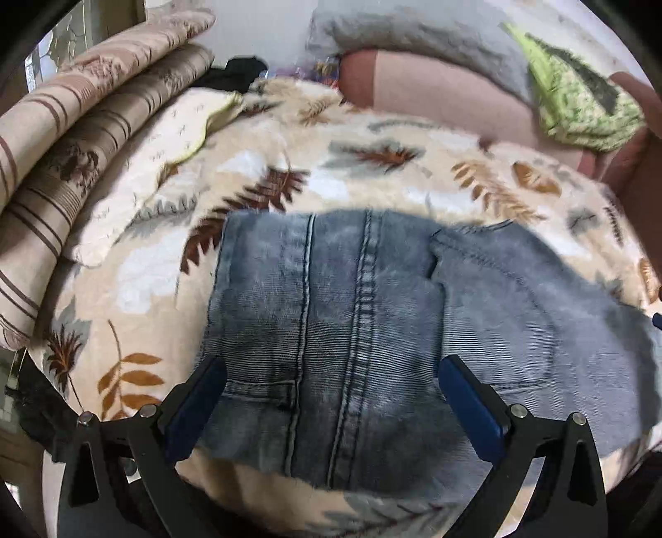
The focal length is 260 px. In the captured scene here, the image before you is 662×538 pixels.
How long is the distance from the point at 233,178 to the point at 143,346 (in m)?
0.177

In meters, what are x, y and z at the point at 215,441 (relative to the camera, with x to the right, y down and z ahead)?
(-0.060, 0.082, 0.105)

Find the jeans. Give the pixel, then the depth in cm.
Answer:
(351, 315), 14.0 cm

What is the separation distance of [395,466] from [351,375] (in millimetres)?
54

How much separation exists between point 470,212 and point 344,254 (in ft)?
0.640

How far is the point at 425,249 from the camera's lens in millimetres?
168

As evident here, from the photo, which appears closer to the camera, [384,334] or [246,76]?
[384,334]

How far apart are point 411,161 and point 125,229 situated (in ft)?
1.289

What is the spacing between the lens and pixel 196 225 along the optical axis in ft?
0.631

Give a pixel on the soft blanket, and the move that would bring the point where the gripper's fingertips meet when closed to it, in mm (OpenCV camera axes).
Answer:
[372,182], offset (49, -153, 148)

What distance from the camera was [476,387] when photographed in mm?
82

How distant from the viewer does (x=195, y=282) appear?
16.8 cm

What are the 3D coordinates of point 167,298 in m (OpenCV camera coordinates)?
(-0.133, 0.011, 0.177)

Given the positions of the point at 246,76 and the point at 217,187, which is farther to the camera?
the point at 246,76

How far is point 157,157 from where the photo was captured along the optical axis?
0.970 ft

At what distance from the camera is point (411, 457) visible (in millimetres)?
99

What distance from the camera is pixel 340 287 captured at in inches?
5.81

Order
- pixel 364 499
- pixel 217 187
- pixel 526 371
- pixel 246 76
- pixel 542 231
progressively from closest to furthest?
pixel 364 499, pixel 526 371, pixel 217 187, pixel 542 231, pixel 246 76

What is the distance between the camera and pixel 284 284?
0.490 ft
